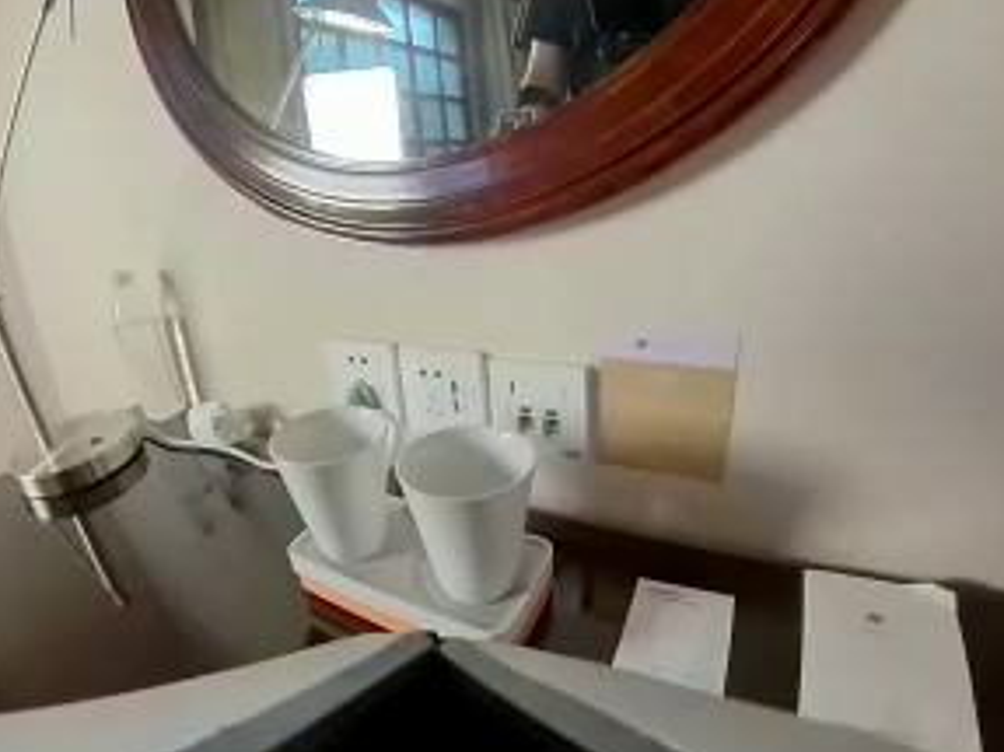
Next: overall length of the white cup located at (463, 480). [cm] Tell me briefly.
At its longest, the white cup located at (463, 480) measures roughly 11.0 cm.
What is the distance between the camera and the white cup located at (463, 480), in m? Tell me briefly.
The camera is separated from the white cup located at (463, 480) by 0.344 m.
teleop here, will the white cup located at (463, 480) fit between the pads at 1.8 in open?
Nope.
